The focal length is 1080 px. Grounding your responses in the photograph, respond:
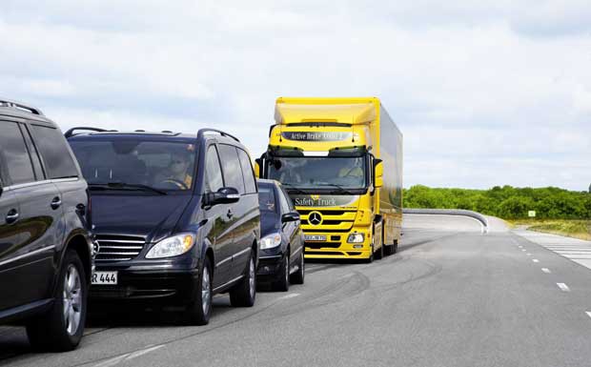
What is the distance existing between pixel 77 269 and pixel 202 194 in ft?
7.46

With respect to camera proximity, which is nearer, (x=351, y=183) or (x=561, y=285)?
(x=561, y=285)

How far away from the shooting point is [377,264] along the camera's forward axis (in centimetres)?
2373

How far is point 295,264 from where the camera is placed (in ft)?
54.1

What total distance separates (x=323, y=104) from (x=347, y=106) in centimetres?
59

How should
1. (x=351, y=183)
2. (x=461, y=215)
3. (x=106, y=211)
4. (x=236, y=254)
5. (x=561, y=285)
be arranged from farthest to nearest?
1. (x=461, y=215)
2. (x=351, y=183)
3. (x=561, y=285)
4. (x=236, y=254)
5. (x=106, y=211)

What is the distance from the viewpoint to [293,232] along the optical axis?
16516mm

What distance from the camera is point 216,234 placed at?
11.0m

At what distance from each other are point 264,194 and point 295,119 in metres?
7.76

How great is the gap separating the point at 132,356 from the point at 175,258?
1.85 meters

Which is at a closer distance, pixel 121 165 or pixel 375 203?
pixel 121 165

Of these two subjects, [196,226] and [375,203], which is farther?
[375,203]

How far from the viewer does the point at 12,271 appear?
734 cm

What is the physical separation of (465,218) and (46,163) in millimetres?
72472

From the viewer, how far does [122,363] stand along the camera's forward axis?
7816 mm

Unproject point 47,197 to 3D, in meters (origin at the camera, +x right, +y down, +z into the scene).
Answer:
(-1.85, 0.11, 8.06)

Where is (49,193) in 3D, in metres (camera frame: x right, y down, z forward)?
(-1.86, 0.07, 8.15)

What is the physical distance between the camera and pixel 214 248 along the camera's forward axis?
10875 mm

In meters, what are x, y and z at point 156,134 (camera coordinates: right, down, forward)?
(-1.51, -0.53, 11.74)

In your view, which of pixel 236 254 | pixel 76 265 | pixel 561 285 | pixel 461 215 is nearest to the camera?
pixel 76 265

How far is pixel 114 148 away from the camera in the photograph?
37.7 feet

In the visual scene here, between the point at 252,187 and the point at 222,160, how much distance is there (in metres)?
1.51

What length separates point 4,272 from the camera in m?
7.18
